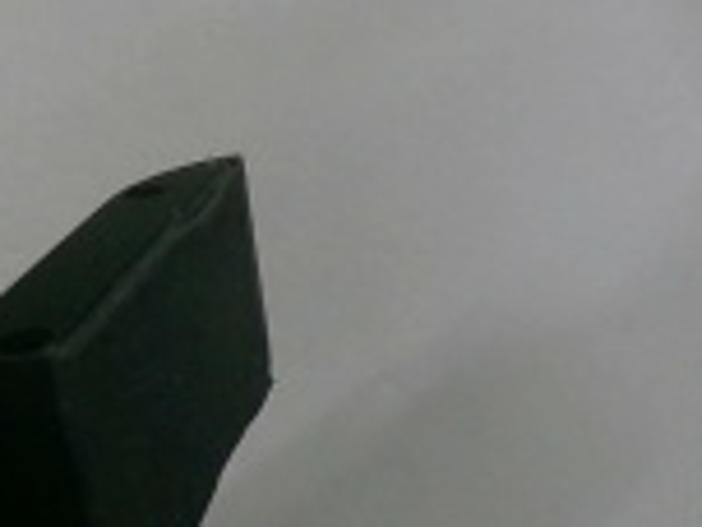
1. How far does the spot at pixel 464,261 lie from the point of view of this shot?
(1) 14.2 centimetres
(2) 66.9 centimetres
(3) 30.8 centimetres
1
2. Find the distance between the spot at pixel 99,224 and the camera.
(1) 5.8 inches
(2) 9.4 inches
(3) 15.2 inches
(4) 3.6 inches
4
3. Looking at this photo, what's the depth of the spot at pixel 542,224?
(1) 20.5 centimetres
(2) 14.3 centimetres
2
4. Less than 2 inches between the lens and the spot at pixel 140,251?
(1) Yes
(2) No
2
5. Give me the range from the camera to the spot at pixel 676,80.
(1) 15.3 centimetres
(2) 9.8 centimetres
1
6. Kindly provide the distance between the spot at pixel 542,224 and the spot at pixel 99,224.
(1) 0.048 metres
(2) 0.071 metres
2
